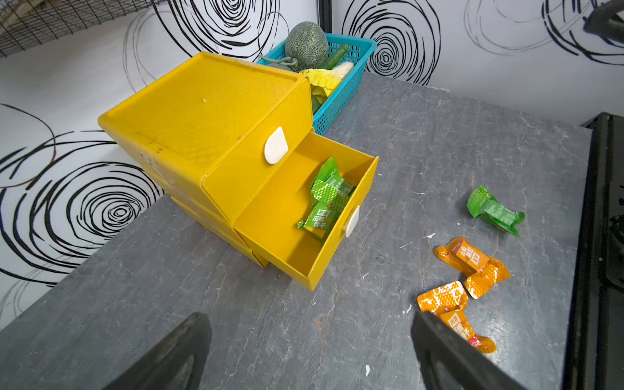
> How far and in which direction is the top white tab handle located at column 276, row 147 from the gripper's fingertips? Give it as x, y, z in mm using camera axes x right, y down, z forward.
(-40, -106, 167)
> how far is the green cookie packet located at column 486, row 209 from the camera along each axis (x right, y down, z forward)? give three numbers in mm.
(305, 20, 376)
